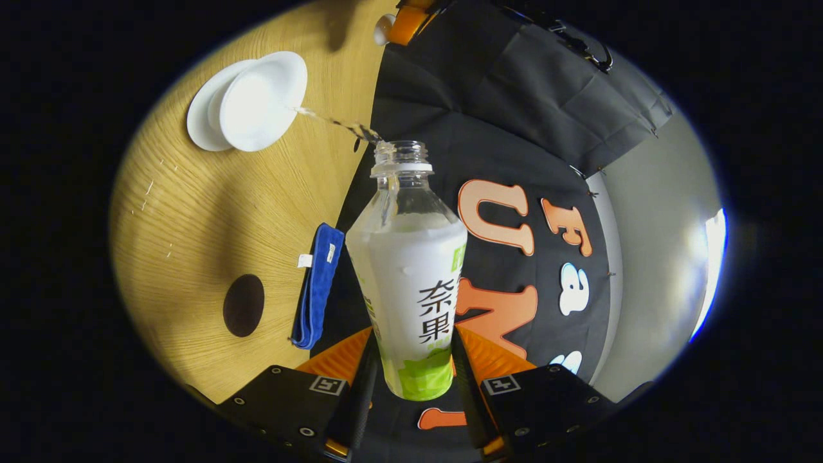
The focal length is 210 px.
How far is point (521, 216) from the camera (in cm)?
68.0
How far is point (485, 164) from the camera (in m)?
0.719
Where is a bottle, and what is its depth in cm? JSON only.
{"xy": [407, 235], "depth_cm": 7.2}
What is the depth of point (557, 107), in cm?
62.5
